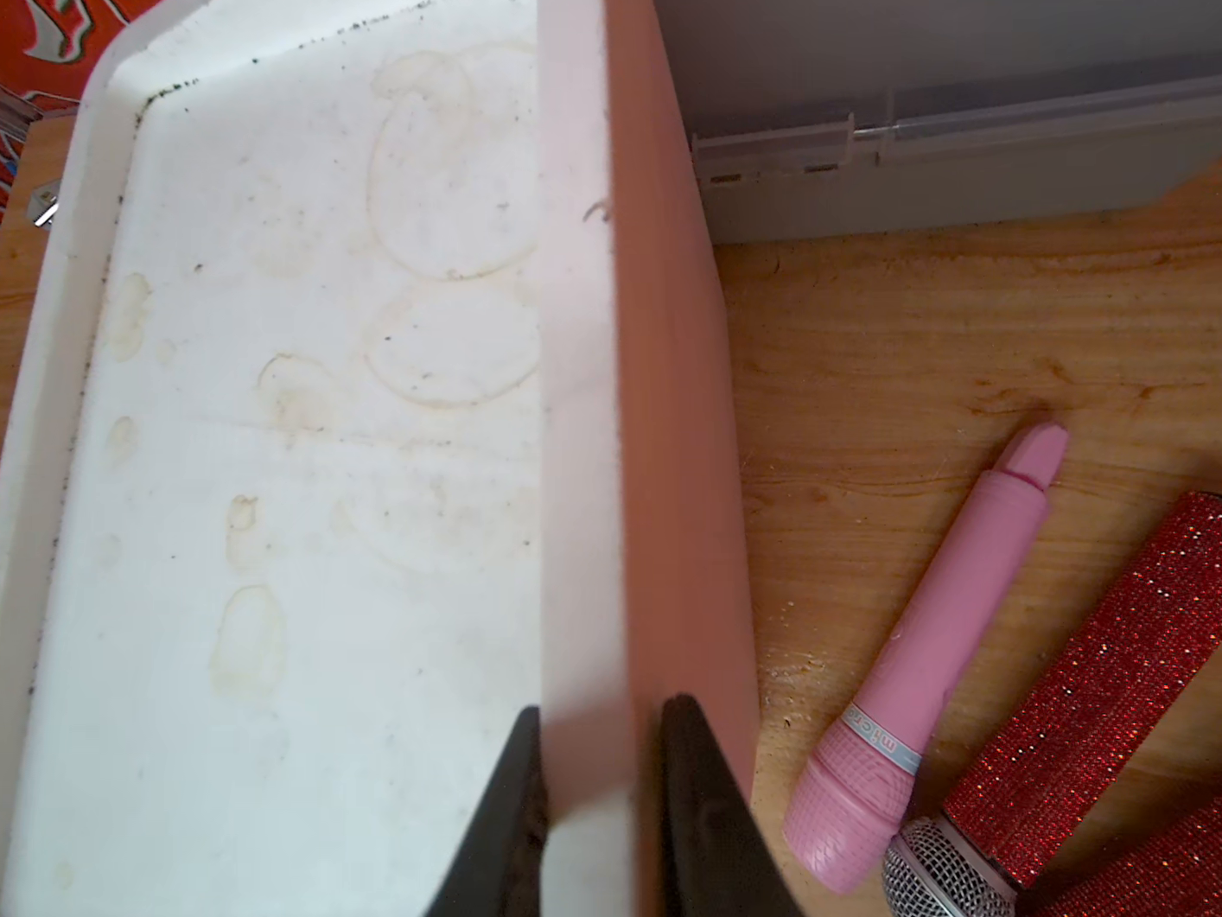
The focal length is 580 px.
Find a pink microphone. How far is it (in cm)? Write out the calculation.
Location: (955, 640)
Edges: (814, 877), (1032, 426)
Size in pixels = √((1032 - 814)² + (877 - 426)²) = 501 px
True size ≈ 23.1 cm
Distance = focal length · true size / size in pixels = 580 · 23.1 / 501 = 26.7 cm
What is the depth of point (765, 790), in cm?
31.5
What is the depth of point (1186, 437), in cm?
29.2
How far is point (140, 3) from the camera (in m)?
0.511
